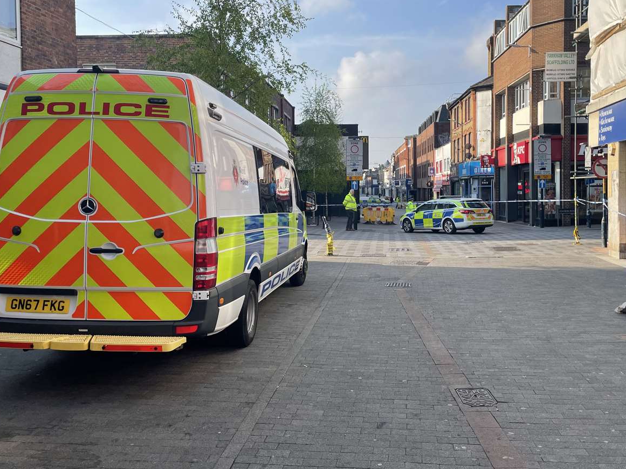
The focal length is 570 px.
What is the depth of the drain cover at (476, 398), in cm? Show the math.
Endpoints: (455, 389), (497, 403)
Real size ~ 36.5 cm
Size in pixels = sqrt((497 - 455)**2 + (403 - 389)**2) = 44 px
Depth = focal length * real size / size in pixels = 570 * 36.5 / 44 = 472.8 cm
